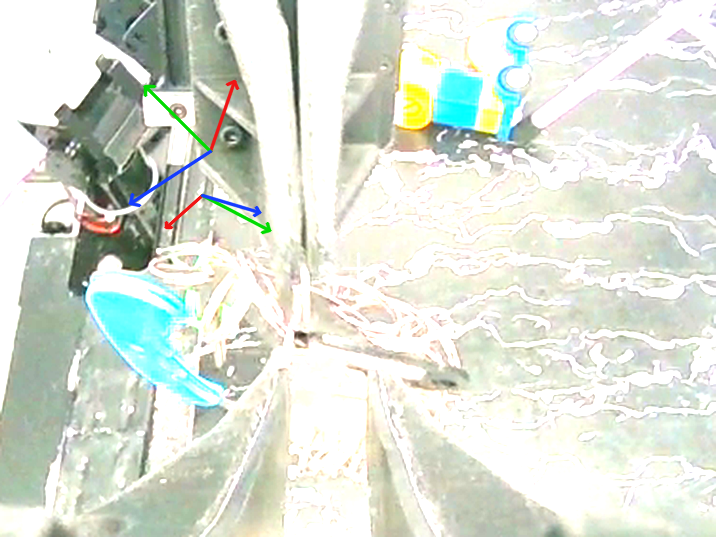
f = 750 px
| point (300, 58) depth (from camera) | 17.5 centimeters |
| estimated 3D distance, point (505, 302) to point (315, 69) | 43.8 centimeters |
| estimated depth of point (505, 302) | 58.6 centimeters |
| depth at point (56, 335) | 59.7 centimeters |
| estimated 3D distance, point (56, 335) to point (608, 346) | 43.3 centimeters |
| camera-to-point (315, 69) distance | 17.2 centimeters |
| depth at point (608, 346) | 56.6 centimeters |
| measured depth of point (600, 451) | 53.3 centimeters |
